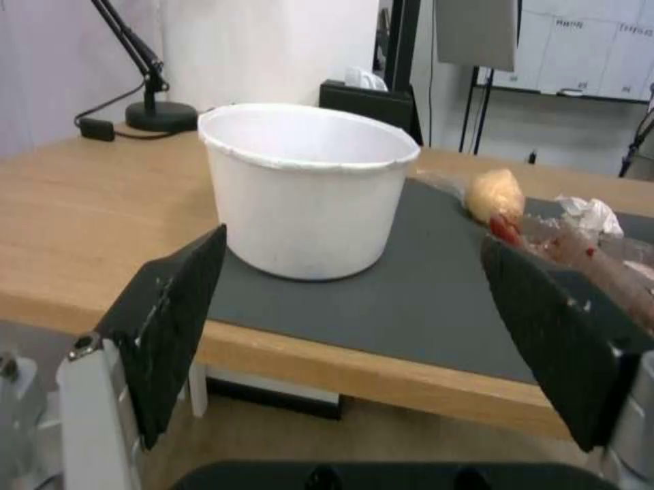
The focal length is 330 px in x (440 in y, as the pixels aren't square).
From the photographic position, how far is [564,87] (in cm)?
256.2

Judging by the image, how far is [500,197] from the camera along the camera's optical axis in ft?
1.451

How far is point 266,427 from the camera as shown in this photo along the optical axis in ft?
3.767

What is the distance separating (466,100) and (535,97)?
0.546 metres

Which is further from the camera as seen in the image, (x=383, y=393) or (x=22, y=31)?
(x=22, y=31)

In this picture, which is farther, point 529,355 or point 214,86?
point 214,86

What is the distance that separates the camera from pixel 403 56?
0.893 metres

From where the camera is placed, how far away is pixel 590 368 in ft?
0.255

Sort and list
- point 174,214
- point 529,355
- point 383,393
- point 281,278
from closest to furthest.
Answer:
point 529,355 → point 383,393 → point 281,278 → point 174,214

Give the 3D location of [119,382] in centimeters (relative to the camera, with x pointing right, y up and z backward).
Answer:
(-4.6, -2.2, -7.2)

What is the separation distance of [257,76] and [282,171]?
0.650m

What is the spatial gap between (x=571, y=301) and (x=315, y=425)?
119.0 centimetres

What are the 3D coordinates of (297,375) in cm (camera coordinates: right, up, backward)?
(-2.4, -7.7, -26.3)

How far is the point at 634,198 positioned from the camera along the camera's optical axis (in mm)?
650

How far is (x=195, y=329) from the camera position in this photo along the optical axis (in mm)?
103

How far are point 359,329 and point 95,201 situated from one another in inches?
13.96

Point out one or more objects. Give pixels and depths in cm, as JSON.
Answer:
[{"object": "bowl", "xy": [306, 187], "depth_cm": 26.5}]

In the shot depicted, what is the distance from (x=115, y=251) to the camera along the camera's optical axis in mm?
329
